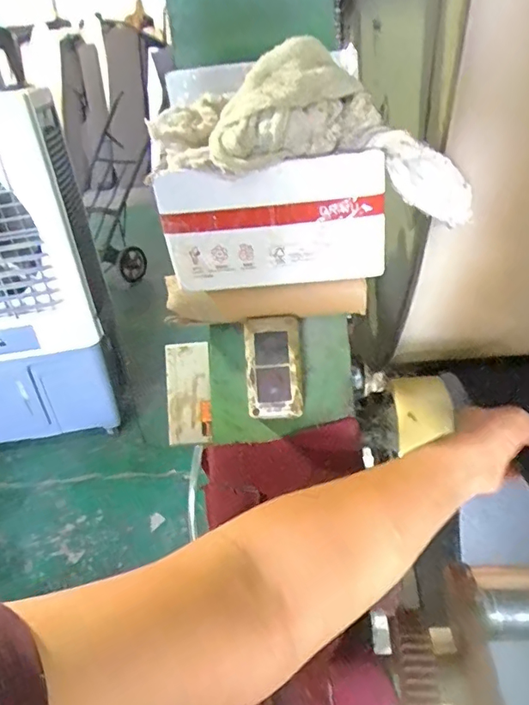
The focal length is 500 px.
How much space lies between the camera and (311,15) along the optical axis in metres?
0.38

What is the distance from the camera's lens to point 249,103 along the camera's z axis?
0.30 metres

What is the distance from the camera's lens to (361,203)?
1.082 ft

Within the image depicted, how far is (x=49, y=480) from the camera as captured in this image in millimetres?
2366

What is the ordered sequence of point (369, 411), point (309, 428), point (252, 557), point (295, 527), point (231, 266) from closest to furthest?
point (252, 557)
point (295, 527)
point (231, 266)
point (309, 428)
point (369, 411)

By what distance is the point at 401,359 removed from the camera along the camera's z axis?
0.67 metres

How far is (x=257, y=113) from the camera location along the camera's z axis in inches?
11.81

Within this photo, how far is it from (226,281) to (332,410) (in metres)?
0.14

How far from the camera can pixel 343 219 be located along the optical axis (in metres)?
0.33

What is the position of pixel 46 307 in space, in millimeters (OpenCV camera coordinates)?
(-906, -188, 2093)

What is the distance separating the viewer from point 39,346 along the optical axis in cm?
212.1

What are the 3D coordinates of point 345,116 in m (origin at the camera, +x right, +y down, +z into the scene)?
(0.053, -0.155, 0.329)

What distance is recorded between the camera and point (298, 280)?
1.171 feet

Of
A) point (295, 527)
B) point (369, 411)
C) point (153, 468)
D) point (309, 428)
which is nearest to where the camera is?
point (295, 527)

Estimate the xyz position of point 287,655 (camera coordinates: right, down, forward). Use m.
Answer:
(0.012, 0.162, 0.269)

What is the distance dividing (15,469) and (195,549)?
96.77 inches

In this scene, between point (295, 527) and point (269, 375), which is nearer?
point (295, 527)

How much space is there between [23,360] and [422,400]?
76.45 inches

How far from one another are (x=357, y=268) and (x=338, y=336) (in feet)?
0.31

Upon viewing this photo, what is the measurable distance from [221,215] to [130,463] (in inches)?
85.28

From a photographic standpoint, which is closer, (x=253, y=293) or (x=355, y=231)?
(x=355, y=231)

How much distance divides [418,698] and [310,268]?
294 mm
